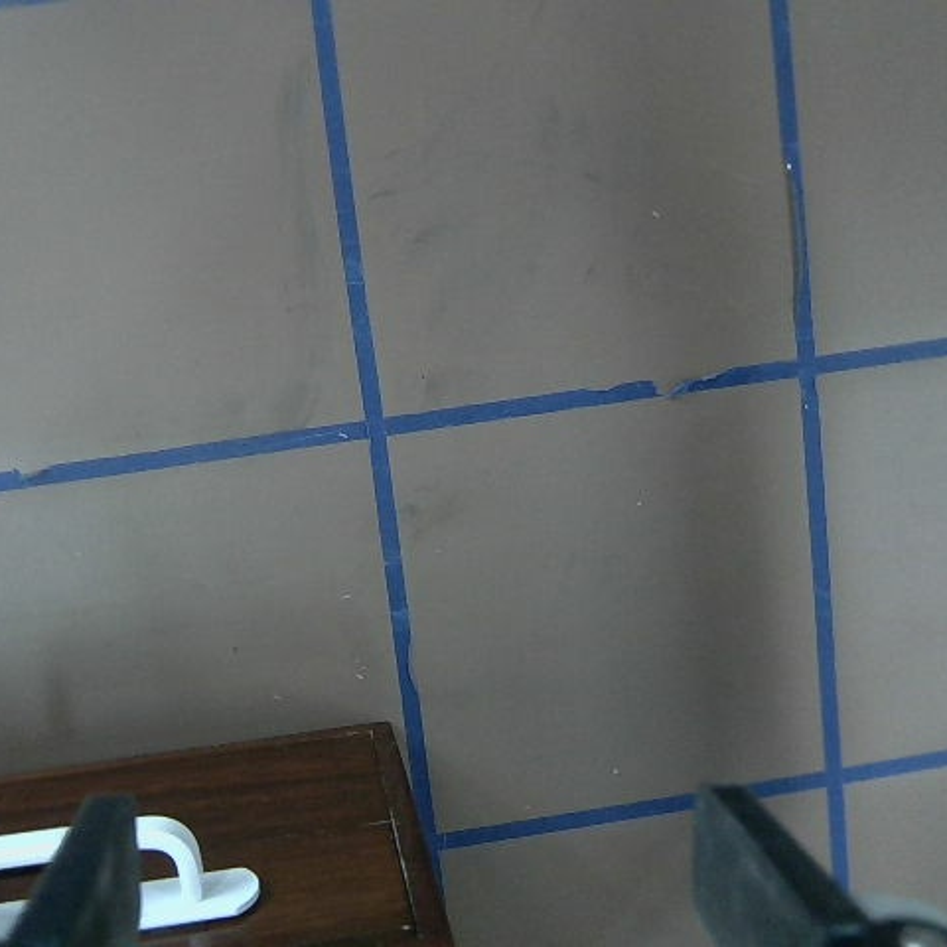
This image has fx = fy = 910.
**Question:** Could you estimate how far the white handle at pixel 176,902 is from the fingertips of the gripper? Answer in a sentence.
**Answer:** From the fingertips, the distance to the white handle at pixel 176,902 comes to 22.0 centimetres.

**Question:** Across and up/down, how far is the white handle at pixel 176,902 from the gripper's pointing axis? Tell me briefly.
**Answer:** It's 7.4 centimetres left and 11.8 centimetres down.

